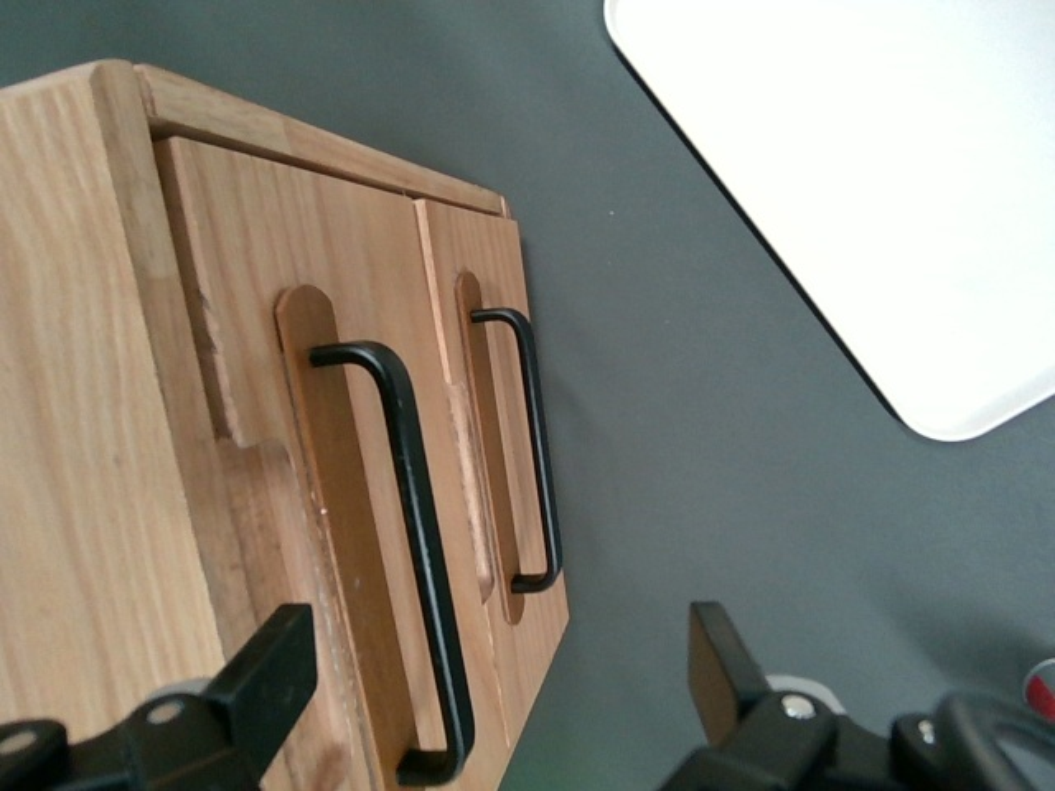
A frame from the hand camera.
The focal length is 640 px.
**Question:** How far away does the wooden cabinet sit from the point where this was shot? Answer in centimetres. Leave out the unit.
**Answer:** 16.9

